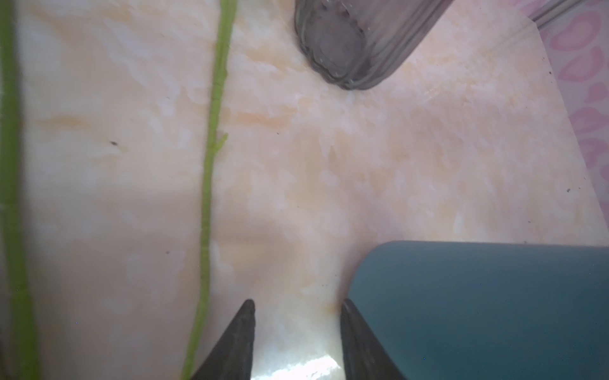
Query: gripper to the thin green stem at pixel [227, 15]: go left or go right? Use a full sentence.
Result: Relative to my fingers, the thin green stem at pixel [227, 15] is on my left.
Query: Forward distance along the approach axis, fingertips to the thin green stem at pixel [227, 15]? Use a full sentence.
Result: The axial distance from the jaws to the thin green stem at pixel [227, 15] is 5.4 inches.
